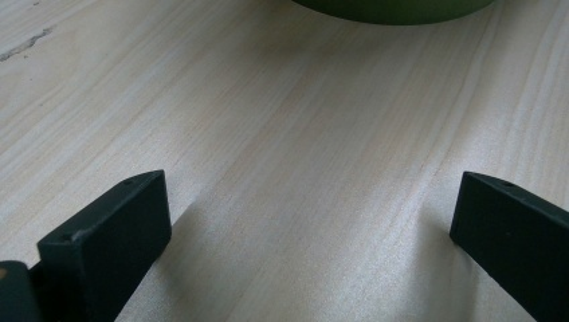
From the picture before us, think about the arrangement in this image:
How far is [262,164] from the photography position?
0.109 m

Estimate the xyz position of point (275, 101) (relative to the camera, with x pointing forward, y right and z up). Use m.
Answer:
(0.123, -0.004, 0.025)

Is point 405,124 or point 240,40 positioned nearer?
point 405,124

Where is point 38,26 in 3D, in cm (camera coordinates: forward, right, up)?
(14.3, -12.2, 6.7)

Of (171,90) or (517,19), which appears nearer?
(171,90)

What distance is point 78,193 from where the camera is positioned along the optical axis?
0.340 ft

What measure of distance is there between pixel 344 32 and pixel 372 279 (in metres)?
0.112

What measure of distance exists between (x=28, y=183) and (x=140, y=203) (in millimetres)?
70

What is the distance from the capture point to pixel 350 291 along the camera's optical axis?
0.090m

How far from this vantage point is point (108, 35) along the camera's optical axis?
140mm

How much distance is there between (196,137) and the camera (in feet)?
0.376

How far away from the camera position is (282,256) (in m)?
0.095

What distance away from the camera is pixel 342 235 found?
9.8 centimetres

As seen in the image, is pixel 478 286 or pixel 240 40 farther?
pixel 240 40

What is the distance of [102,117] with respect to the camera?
0.119m

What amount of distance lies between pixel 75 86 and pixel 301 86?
98 mm

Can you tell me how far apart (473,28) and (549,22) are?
40 millimetres
